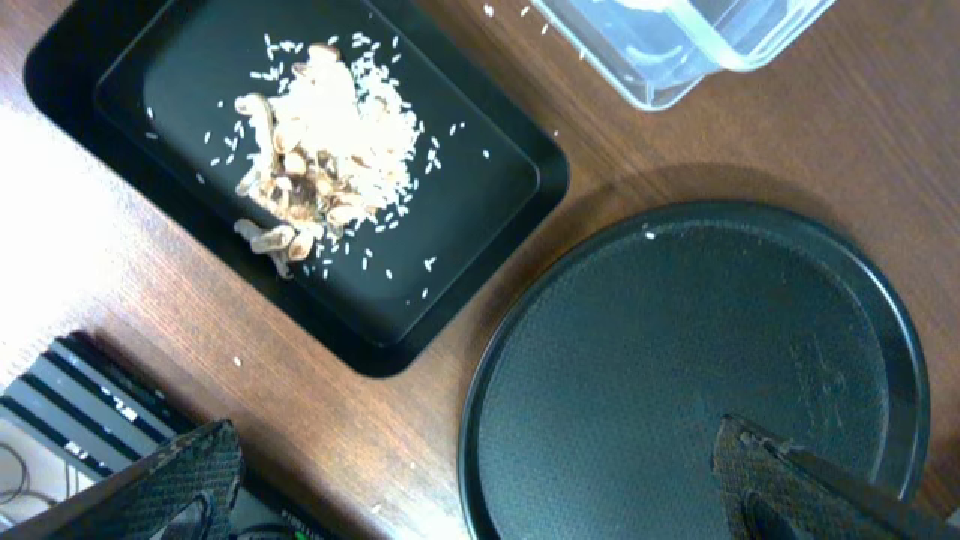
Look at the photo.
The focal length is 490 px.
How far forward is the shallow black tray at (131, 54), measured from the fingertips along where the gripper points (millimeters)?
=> 260 mm
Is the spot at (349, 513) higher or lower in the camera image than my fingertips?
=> lower
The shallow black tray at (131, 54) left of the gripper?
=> yep
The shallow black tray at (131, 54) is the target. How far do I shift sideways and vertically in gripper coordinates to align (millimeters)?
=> left: 220 mm / up: 61 mm
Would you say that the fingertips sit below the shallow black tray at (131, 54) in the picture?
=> yep
